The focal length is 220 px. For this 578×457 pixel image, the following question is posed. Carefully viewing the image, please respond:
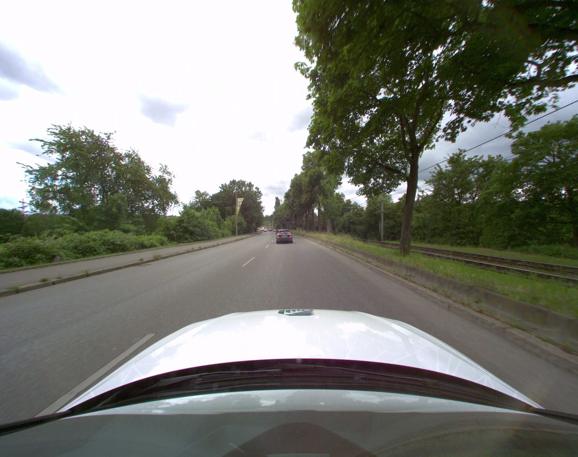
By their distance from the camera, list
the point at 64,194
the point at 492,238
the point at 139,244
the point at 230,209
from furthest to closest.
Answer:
the point at 230,209 > the point at 64,194 > the point at 492,238 > the point at 139,244

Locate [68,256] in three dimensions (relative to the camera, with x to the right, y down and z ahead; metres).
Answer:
(-10.64, 1.38, 10.24)

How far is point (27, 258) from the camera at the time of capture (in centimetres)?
894

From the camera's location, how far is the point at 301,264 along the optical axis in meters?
9.31

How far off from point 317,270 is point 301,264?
1.50 metres

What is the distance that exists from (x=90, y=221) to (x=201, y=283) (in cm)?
2861

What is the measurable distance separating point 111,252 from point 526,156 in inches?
1159

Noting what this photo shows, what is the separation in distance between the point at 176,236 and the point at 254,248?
35.6 feet

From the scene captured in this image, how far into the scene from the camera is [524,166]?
20059 millimetres

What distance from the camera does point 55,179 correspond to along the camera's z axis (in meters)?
24.0

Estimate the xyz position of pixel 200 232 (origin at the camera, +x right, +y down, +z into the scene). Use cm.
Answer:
(-1073, 61, 2510)

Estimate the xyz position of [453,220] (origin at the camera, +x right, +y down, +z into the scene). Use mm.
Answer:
(18687, -823, 25176)

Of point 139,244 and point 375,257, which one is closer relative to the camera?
point 375,257

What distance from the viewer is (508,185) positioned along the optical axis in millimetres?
18091

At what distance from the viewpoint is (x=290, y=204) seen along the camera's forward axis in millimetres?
42412

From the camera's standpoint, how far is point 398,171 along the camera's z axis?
11.8 meters

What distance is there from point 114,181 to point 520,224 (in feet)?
155

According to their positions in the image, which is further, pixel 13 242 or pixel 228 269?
pixel 13 242

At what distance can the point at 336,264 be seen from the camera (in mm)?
9128

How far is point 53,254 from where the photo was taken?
9476mm

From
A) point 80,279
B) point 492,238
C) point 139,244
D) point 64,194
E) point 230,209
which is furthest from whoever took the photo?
point 230,209

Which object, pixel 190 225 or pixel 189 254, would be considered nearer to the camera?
pixel 189 254

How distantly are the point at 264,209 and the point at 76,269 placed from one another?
63.2m
